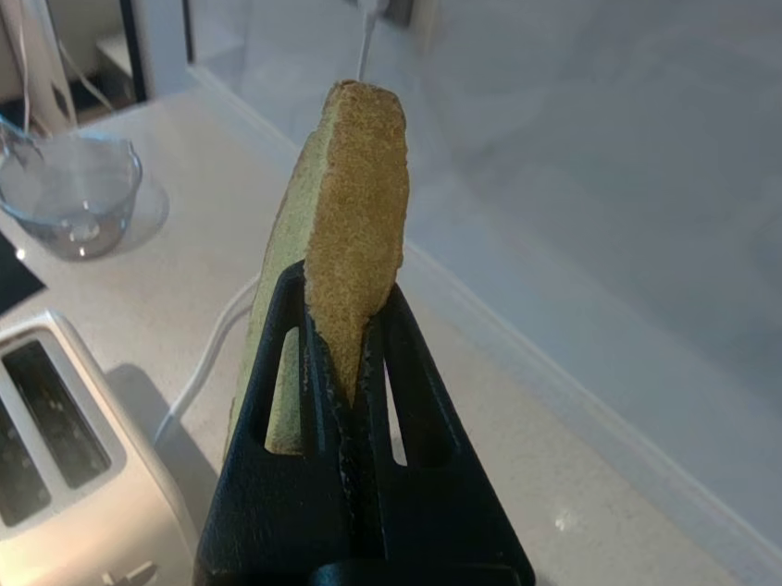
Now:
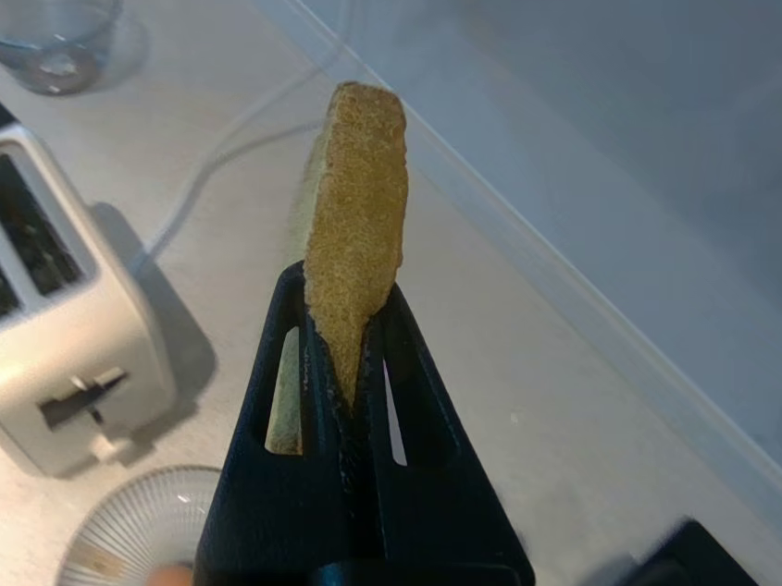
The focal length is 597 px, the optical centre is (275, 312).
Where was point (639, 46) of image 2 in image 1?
[634, 197]
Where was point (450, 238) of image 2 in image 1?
[472, 376]
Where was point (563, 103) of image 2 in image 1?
[568, 247]
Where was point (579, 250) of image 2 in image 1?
[606, 384]
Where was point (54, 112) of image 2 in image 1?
[80, 276]
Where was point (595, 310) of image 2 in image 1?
[631, 445]
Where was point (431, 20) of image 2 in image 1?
[432, 173]
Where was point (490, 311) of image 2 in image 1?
[523, 451]
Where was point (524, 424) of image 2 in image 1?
[574, 577]
